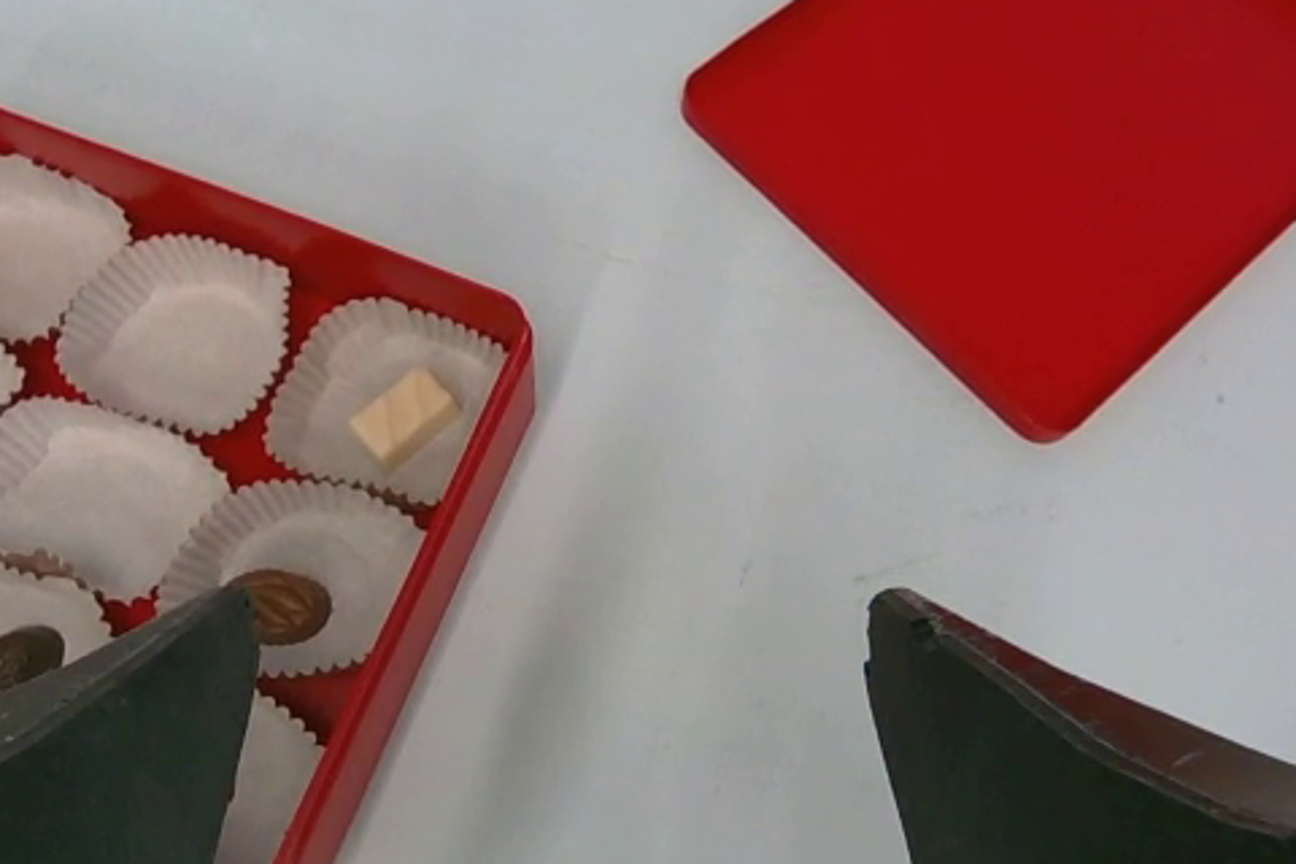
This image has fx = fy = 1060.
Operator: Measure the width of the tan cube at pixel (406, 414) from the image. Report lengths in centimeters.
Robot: 2.2 cm.
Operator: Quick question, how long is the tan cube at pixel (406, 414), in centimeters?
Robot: 3.2 cm.
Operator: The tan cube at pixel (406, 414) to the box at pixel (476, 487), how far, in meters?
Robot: 0.049 m.
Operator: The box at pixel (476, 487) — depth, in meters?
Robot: 0.329 m.
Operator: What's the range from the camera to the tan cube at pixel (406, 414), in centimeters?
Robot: 36.2 cm.
